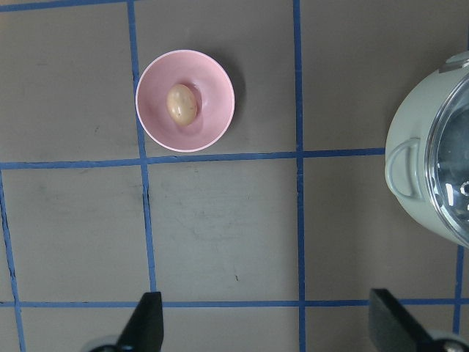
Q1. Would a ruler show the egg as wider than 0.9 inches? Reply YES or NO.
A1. YES

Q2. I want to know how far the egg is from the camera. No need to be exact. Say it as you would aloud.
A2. nineteen inches

